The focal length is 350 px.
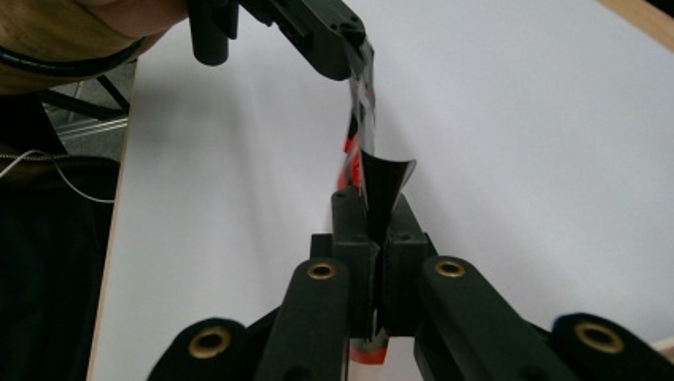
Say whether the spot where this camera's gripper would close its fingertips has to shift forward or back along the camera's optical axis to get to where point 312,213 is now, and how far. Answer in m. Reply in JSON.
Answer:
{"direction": "forward", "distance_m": 0.141}

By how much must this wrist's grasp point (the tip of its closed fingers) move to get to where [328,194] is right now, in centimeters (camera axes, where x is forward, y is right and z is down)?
(14.9, -1.5, -0.3)

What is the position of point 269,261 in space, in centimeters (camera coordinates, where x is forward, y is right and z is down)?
(23.5, -4.5, 4.8)

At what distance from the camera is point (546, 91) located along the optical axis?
306 mm

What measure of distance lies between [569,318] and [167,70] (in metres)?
0.41

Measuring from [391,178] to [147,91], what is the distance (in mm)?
354

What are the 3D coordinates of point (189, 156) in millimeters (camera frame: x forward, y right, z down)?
(297, -126, -29)

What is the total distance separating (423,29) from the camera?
375mm

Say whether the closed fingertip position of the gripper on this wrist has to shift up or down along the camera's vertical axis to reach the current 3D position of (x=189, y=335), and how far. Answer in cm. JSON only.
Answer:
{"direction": "down", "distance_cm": 1.7}

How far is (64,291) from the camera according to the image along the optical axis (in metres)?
0.28

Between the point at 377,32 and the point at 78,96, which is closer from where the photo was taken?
the point at 377,32

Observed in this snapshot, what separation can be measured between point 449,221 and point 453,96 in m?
0.13

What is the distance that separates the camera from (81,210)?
0.35m

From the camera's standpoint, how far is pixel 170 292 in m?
0.23

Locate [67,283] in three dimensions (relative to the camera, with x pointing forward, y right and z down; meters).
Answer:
(0.283, -0.222, 0.077)

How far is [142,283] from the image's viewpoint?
0.767 ft

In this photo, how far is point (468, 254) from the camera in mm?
225

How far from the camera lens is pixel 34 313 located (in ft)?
0.83

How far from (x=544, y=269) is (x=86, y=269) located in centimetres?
36.3

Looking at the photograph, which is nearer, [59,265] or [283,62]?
[59,265]

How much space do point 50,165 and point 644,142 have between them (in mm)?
542

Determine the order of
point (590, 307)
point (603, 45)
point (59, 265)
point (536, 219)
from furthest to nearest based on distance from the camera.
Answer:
1. point (603, 45)
2. point (59, 265)
3. point (536, 219)
4. point (590, 307)

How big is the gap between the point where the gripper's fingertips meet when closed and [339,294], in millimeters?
51

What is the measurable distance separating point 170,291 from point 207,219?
0.06m

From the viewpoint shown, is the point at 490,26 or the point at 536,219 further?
the point at 490,26

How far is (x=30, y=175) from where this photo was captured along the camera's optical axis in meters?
0.34

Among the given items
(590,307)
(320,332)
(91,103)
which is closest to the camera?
(320,332)
